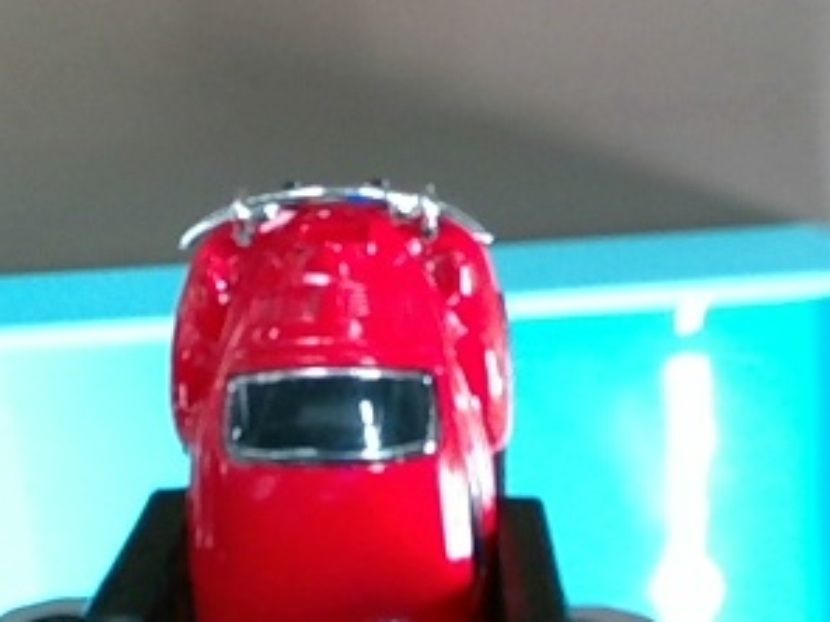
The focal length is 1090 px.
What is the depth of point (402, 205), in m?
0.15
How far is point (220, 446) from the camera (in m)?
0.13
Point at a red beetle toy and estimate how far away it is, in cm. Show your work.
Position in the image: (340, 320)
Endpoints: (189, 508), (494, 508)
Apparent span = 494 - 189 = 305 px
Physical span: about 3.8 cm
Depth = focal length * physical span / apparent span = 1090 * 3.8 / 305 = 13.6 cm
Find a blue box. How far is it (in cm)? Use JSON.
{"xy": [789, 441], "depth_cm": 32.9}
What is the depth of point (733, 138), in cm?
31.7
